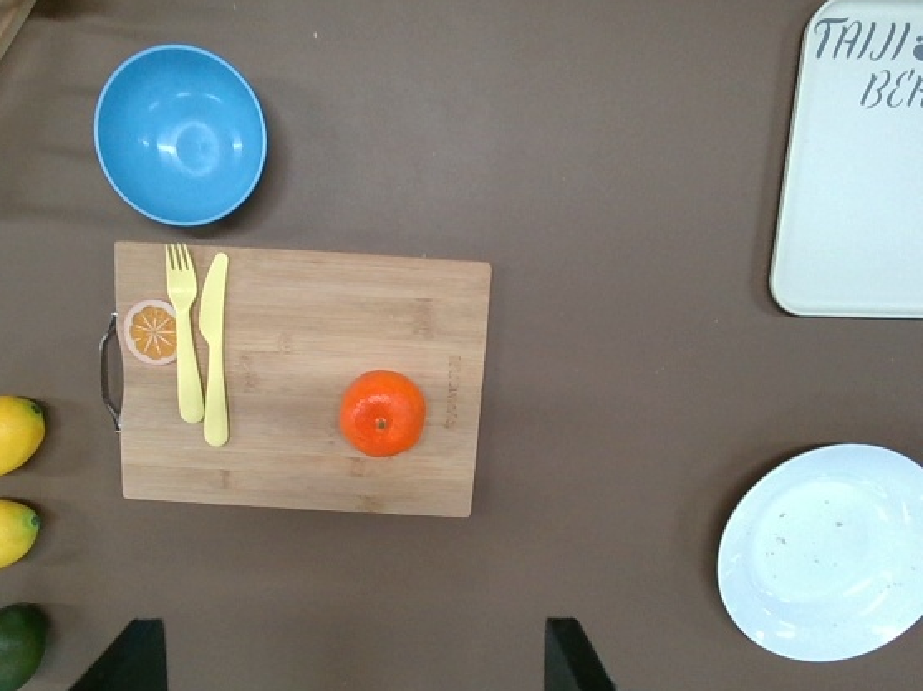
From the gripper's perspective, how far above or below its aim is the orange @ column 383, row 406? Give it in mm.
16 mm up

Is the gripper going to be short of the orange @ column 383, row 406 even after moving 200 mm in the direction it points?
[a] Yes
[b] No
[a]

